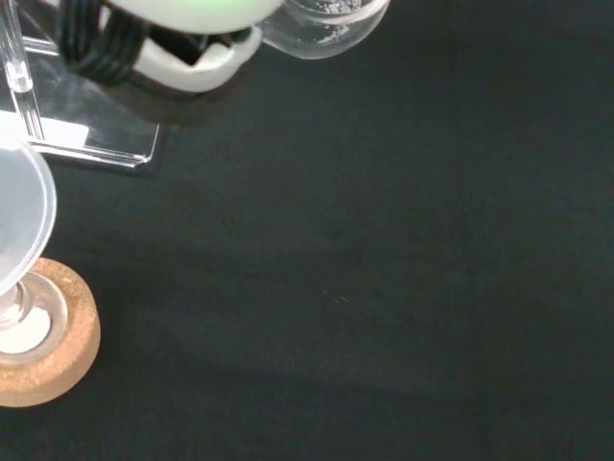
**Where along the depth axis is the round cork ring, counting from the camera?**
About 0.313 m from the camera.

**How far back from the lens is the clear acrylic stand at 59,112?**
Estimated at 0.434 m.

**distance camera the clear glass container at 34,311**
0.316 m, roughly.

